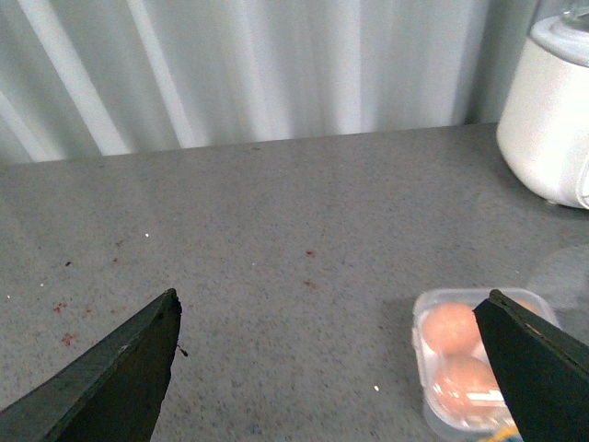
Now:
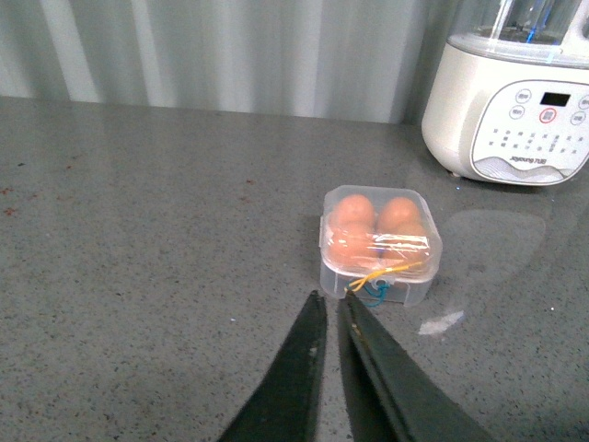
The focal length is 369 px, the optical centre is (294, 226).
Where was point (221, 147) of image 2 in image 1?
[268, 201]
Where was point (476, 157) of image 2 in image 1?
[585, 192]
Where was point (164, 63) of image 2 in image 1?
[189, 104]
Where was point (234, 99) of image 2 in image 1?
[269, 124]
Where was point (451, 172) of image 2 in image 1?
[545, 199]
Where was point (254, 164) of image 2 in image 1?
[309, 222]
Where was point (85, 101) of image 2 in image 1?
[116, 155]
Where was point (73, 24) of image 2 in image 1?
[89, 82]
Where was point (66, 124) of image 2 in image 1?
[103, 193]
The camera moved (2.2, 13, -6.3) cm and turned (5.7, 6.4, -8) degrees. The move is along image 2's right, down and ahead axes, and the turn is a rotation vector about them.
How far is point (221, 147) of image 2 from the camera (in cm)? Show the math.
Match in image 1: (268, 201)
Lens distortion: small
Without the rotation = (268, 201) rotated by (-5.7, -6.4, 8) degrees = (228, 231)
Disparity in y = 231 − 147 = 84 px
Pixels from centre = 231 − 226 = 5 px
Depth = (focal length × move down − pixels from centre × move ahead) ÷ disparity = (369 × 13 − 5 × (-6.3)) ÷ 84 = (4797 − (-31.5)) ÷ 84 = 4828.5 ÷ 84 = 57.5 cm
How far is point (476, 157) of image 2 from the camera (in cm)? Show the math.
Match in image 1: (585, 192)
Lens distortion: small
Without the rotation = (585, 192) rotated by (-5.7, -6.4, 8) degrees = (523, 265)
Disparity in y = 265 − 157 = 108 px
Pixels from centre = 265 − 226 = 39 px
Depth = (focal length × move down − pixels from centre × move ahead) ÷ disparity = (369 × 13 − 39 × (-6.3)) ÷ 108 = (4797 − (-245.7)) ÷ 108 = 5042.7 ÷ 108 = 46.7 cm
